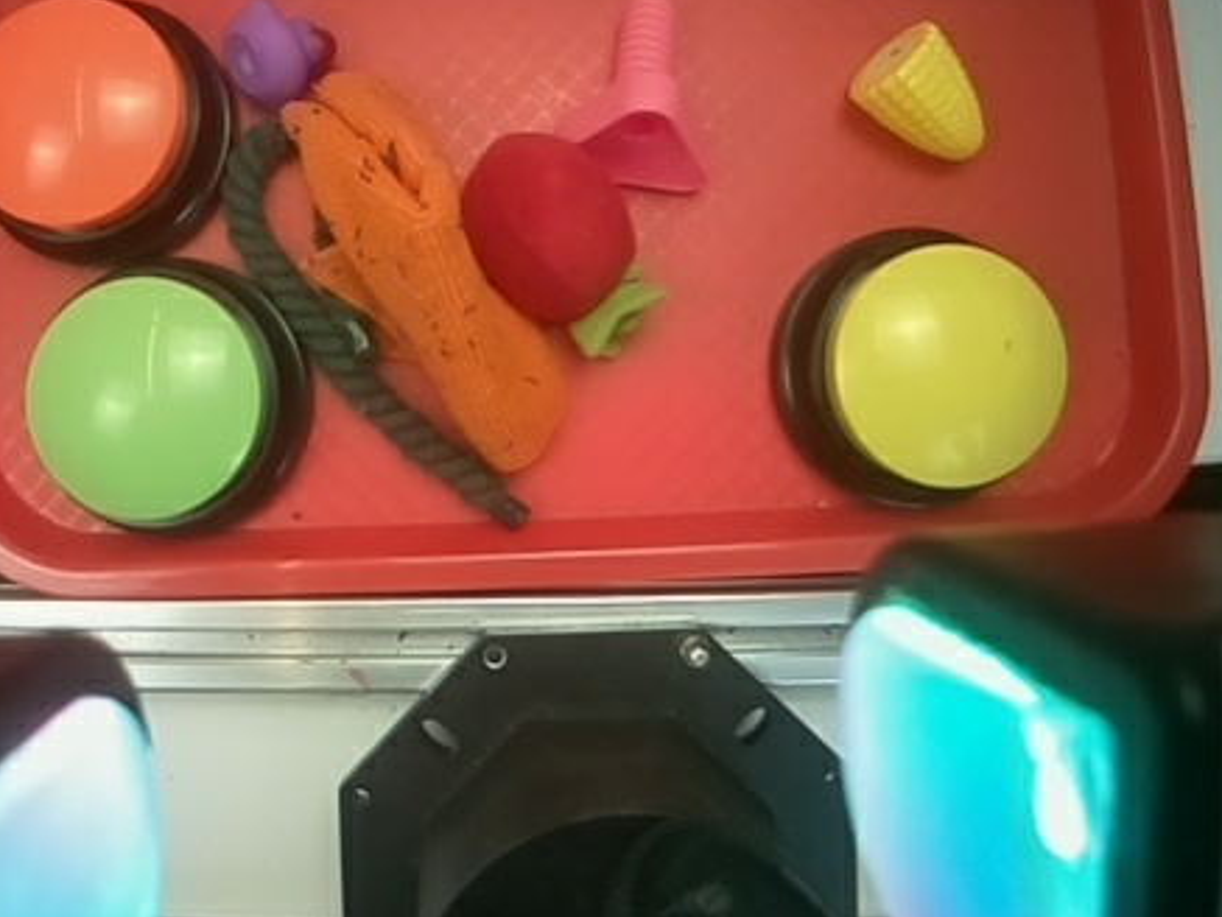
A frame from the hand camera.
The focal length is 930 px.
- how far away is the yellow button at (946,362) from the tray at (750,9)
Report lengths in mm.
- About 132 mm apart.
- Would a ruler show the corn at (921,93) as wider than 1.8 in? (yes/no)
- No.
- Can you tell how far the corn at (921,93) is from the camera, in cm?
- Roughly 27.4 cm from the viewpoint.
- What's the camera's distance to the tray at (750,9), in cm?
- Roughly 30.3 cm from the viewpoint.
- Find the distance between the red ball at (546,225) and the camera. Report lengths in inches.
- Approximately 10.3 in.
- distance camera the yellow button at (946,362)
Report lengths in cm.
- The yellow button at (946,362) sits about 26.0 cm away.
